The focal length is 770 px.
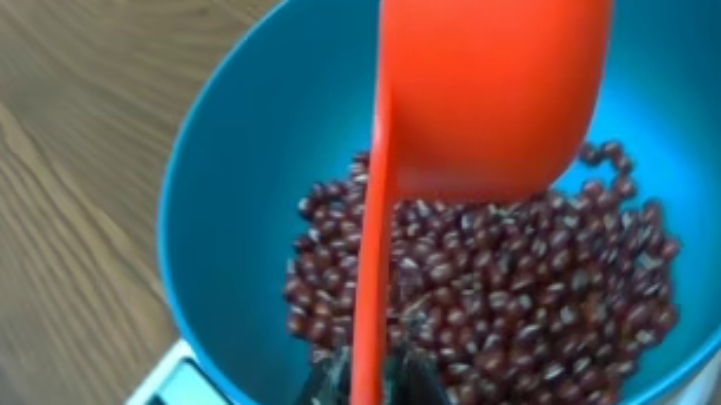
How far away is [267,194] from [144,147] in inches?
6.29

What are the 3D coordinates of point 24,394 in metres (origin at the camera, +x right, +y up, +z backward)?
(-0.138, -0.078, -0.331)

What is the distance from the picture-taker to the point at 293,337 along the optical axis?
23.0 cm

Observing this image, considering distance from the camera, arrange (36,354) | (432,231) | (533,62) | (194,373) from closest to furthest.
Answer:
(533,62), (432,231), (194,373), (36,354)

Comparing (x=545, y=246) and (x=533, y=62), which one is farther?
(x=545, y=246)

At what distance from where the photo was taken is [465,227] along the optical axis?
0.24 meters

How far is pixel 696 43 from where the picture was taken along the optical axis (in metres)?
0.21

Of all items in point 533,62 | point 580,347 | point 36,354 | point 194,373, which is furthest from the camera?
point 36,354

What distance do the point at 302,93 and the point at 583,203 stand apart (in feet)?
0.33

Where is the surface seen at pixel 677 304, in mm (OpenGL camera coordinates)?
(87, -28, -211)

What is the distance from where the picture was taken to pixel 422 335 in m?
0.22

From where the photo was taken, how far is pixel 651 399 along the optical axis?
14.5cm

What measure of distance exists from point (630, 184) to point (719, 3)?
65 mm

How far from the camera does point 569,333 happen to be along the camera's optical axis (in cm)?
21.3

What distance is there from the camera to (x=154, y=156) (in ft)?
1.26

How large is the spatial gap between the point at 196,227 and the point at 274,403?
61mm

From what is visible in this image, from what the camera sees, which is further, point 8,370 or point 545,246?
point 8,370

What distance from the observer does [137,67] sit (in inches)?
16.82

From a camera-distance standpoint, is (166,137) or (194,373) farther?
(166,137)

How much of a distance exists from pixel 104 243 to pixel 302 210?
5.70 inches

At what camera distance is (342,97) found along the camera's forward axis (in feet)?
0.89

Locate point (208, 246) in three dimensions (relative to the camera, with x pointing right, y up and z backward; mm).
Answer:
(-43, -12, -224)
